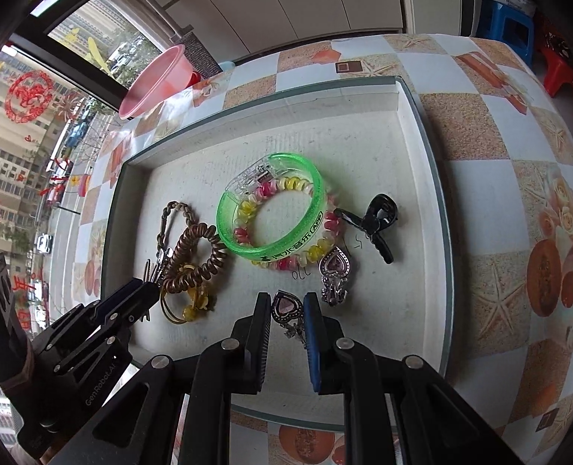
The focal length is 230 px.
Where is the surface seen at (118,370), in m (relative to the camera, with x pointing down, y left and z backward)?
(0.075, 0.093, -0.084)

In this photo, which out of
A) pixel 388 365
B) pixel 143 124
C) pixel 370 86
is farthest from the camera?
pixel 143 124

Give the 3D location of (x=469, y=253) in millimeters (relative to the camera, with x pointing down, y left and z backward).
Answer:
(12, -112, -108)

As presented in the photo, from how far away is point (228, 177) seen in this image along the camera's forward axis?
0.597 feet

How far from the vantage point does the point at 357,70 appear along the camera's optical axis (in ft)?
0.553

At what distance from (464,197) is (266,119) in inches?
6.15

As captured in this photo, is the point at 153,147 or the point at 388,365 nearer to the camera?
the point at 388,365

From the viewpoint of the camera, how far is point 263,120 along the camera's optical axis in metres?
0.170

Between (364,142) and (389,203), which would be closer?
(389,203)

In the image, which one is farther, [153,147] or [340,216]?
[153,147]

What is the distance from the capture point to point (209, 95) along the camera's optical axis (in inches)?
9.31

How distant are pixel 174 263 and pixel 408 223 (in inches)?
6.57

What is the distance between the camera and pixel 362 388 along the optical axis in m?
0.052

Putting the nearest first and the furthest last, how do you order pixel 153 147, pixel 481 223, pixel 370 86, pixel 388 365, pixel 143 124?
pixel 388 365, pixel 481 223, pixel 370 86, pixel 153 147, pixel 143 124

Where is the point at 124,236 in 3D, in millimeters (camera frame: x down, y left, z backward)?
(3, 183, -214)

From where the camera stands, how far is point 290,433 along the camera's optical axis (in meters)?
0.118

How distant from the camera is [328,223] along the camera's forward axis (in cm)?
13.5

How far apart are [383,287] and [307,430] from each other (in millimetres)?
114

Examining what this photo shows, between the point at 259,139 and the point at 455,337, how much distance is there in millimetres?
204

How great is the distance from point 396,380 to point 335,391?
0.069 ft

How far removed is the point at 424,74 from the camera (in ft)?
0.461

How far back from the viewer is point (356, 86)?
0.426 feet

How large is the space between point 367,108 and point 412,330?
0.155 meters
